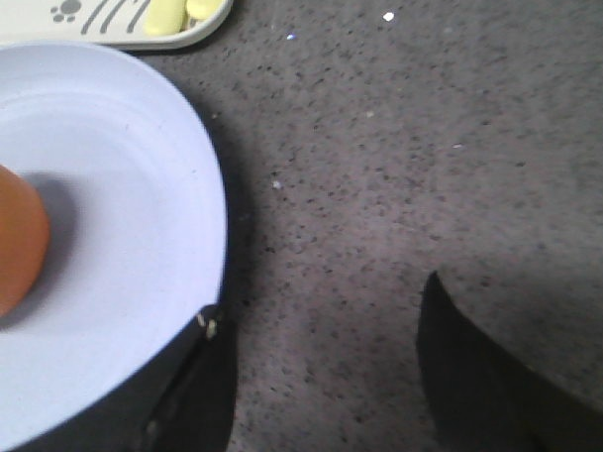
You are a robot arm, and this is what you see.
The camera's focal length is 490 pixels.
Input: how far the orange seen at column 25, row 233 from gripper fingers
Measure in metres. Leave out the unit.
Output: 0.145
